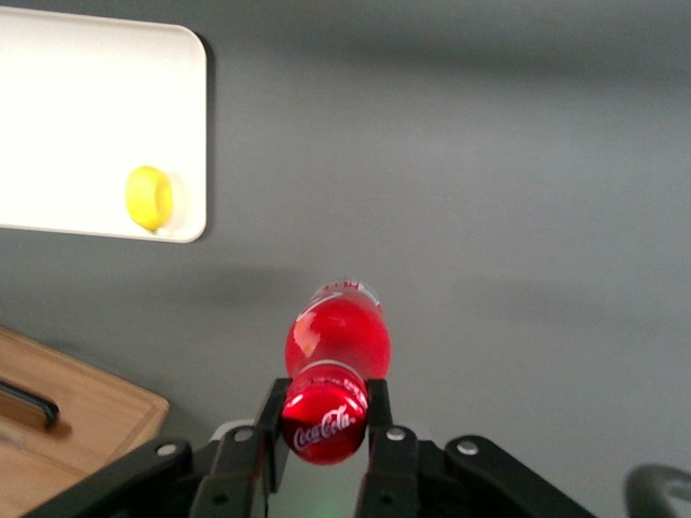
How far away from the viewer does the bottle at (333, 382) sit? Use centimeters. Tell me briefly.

The bottle at (333, 382) sits about 12.5 centimetres away.

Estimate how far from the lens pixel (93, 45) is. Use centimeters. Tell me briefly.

It's 49.7 centimetres away.

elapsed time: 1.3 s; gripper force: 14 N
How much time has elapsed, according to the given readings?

1.3 s

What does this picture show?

A gripper is holding a red soda bottle above a grey surface, with a white tray and part of a wooden object nearby.

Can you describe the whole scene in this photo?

A black robot gripper holds a red Coca-Cola bottle over a plain grey surface. At the upper left is a white tray with a small yellow object on it, and at the lower left is part of a wooden item with a black handle.

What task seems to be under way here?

Picking up or moving a bottle

